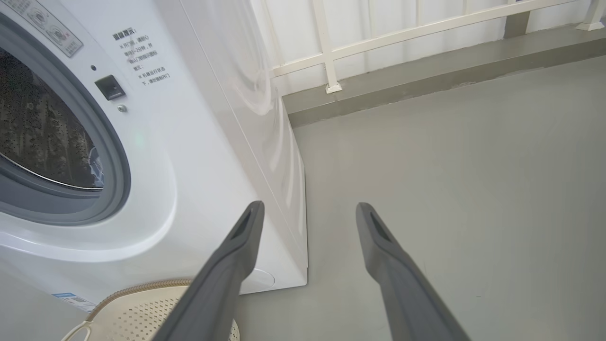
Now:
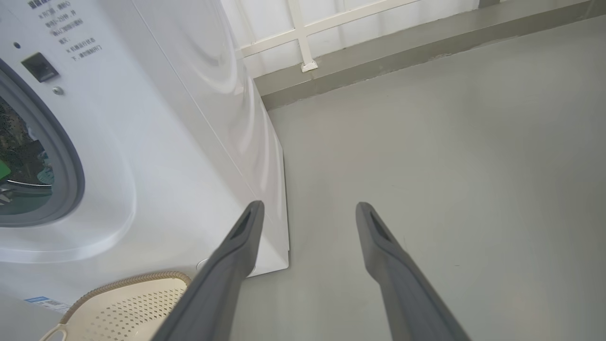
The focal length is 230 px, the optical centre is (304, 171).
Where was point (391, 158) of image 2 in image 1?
[413, 183]
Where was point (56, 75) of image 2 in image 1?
[123, 94]
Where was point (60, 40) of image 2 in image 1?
[135, 67]
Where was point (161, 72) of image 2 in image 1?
[215, 97]
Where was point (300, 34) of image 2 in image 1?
[327, 58]
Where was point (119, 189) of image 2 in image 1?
[160, 197]
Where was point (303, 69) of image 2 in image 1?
[327, 90]
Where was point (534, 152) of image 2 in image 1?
[561, 186]
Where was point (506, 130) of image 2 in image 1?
[532, 161]
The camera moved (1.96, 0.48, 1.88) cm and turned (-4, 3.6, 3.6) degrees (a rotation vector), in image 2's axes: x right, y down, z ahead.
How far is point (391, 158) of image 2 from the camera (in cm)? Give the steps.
Match in image 1: (413, 183)
Lens distortion: small
Without the rotation = (413, 183) rotated by (4, -3.6, -3.6) degrees = (396, 161)
Disparity in x = 396 - 391 = 5 px, too small to triangulate
Estimated depth ≈ 58.4 cm
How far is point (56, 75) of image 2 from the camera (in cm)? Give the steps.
Match in image 1: (123, 94)
Lens distortion: too large to triangulate
Estimated depth ≈ 19.4 cm
